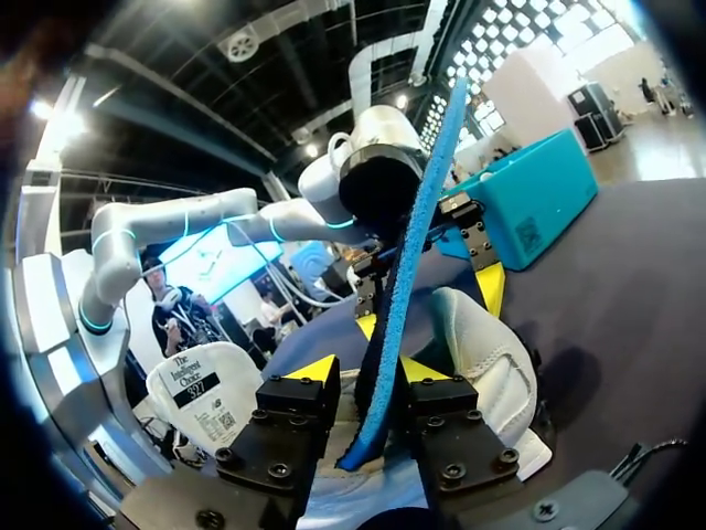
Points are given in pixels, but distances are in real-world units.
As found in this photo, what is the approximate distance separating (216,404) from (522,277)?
0.360 meters

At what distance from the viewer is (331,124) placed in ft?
19.830

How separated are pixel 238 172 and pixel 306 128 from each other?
7.788 feet

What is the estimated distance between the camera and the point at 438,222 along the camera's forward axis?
0.195 m

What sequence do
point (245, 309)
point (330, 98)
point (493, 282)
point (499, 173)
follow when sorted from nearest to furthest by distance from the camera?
point (493, 282), point (499, 173), point (245, 309), point (330, 98)

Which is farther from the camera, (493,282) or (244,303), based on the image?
(244,303)

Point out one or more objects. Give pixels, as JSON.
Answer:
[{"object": "insole", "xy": [403, 254]}]

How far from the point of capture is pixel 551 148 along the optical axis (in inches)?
10.07

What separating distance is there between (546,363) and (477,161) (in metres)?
7.373

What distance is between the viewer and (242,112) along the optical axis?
3975 mm

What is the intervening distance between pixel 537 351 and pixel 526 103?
609.6 centimetres

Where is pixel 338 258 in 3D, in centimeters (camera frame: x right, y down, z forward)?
(-38.1, -15.9, 289.1)

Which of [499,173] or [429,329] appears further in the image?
[429,329]

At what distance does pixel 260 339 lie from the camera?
3129mm

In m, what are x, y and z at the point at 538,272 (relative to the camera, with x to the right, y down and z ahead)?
(0.231, 0.001, 0.254)

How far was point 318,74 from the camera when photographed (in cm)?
399.0

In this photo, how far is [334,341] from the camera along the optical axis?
0.527m

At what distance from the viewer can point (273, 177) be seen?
646.4cm
